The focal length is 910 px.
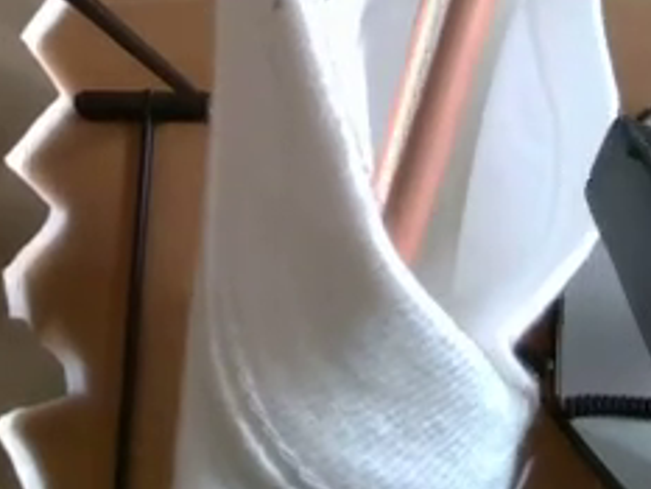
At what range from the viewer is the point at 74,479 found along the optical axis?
130.1cm

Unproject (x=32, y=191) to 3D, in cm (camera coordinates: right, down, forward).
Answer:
(-43.3, -7.9, 130.1)

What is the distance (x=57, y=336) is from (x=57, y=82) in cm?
38.5

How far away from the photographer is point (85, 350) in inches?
51.85

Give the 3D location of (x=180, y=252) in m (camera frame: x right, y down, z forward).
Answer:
(-0.210, 0.011, 1.301)

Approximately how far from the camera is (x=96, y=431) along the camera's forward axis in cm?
130.3

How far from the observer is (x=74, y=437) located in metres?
1.31

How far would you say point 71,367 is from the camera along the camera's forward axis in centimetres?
131.6

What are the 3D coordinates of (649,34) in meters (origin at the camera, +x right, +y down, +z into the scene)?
(0.420, -0.277, 1.247)

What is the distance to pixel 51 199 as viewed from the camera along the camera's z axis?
4.408 feet

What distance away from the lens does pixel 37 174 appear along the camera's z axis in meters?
1.31

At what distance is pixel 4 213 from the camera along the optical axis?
3.955 ft

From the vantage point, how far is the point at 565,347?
39.62 inches
